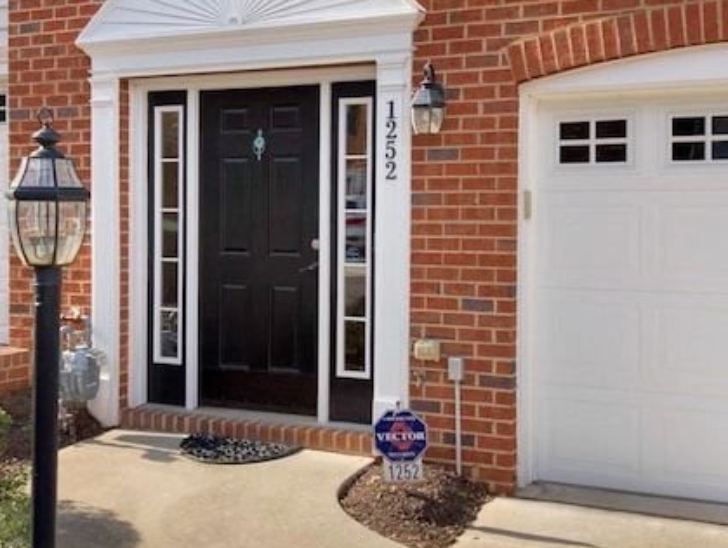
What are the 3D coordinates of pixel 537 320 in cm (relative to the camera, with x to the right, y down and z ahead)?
(100, 27, 519)

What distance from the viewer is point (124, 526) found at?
4.42 meters

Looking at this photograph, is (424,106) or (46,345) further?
(424,106)

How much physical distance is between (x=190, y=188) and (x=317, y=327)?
4.19 ft

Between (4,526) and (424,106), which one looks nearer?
(4,526)

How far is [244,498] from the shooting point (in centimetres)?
477

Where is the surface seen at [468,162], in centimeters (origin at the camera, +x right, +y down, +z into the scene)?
(59, -63, 509)

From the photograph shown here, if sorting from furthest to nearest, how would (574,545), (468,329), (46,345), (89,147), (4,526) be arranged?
1. (89,147)
2. (468,329)
3. (574,545)
4. (4,526)
5. (46,345)

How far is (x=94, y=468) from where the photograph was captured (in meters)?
5.24

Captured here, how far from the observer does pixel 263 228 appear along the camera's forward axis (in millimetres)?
5824

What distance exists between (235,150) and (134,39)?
95 centimetres

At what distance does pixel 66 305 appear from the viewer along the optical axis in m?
6.22

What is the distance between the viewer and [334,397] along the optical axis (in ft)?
18.6

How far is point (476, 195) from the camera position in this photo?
5.08 meters

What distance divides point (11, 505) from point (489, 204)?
2.84 meters

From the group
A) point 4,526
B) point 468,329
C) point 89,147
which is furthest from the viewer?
point 89,147

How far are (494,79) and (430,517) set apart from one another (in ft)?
7.78

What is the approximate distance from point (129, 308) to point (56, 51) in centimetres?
184

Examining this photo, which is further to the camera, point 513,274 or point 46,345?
point 513,274

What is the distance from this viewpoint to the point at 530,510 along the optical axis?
15.8 feet

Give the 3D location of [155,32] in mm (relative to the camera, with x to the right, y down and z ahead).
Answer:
(-1323, -1534, 5722)

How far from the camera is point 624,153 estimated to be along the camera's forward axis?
16.5 ft

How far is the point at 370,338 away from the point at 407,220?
0.80 metres
